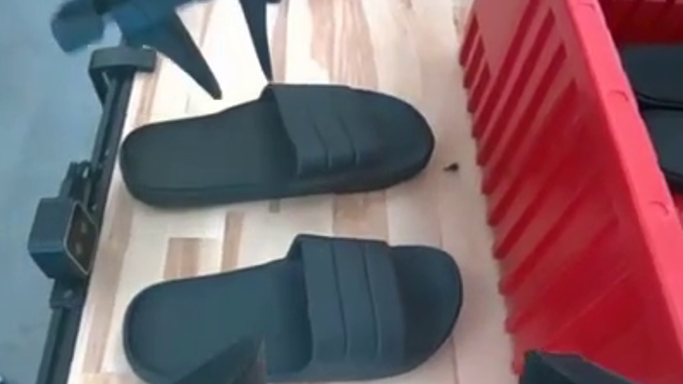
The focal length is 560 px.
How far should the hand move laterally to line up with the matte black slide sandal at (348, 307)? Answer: 0.3 cm to the left
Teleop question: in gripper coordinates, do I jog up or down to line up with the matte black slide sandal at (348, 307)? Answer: down
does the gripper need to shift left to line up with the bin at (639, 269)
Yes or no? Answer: no
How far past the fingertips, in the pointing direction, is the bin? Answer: 11.9 cm
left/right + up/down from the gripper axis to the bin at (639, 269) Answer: 11.5 cm to the right / 2.9 cm down
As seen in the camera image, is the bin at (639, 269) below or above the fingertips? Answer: above
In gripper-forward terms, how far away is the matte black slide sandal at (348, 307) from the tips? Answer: 23.0 cm
